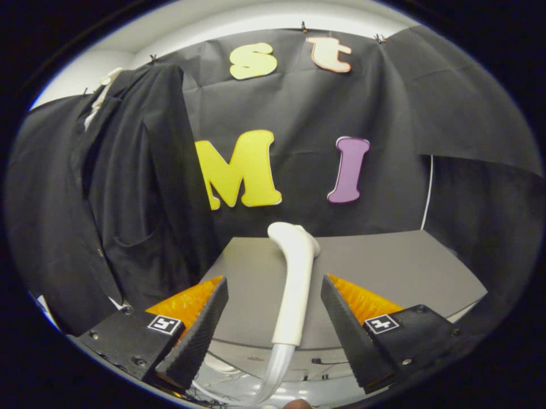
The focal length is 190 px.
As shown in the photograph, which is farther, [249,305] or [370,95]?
[370,95]

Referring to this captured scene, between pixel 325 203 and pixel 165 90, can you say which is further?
pixel 325 203

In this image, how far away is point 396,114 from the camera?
0.552 metres

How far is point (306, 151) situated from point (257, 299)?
1.909ft

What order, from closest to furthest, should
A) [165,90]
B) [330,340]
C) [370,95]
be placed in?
[330,340] < [165,90] < [370,95]

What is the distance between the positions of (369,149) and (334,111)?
0.739ft

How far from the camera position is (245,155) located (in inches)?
25.09

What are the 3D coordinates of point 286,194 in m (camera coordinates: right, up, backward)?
(0.053, 0.044, -0.708)

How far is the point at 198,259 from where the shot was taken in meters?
0.314

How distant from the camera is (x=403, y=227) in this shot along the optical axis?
695 millimetres

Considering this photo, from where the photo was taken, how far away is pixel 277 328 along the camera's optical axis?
6.48 inches

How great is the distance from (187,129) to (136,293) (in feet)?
1.257

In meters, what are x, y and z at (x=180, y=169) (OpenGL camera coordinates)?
(-0.145, 0.064, -0.263)

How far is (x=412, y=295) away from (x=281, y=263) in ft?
0.840

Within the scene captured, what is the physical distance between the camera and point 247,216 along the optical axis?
28.47 inches

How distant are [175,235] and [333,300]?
261mm

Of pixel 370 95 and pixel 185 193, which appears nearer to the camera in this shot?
pixel 185 193

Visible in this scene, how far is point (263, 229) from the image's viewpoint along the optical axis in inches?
29.32

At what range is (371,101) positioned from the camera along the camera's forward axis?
1.850ft

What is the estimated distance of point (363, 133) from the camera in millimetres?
626

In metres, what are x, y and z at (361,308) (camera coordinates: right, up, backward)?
(0.051, -0.069, -0.083)

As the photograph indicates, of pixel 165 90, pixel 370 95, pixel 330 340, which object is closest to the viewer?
pixel 330 340

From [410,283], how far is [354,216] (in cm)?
55.7
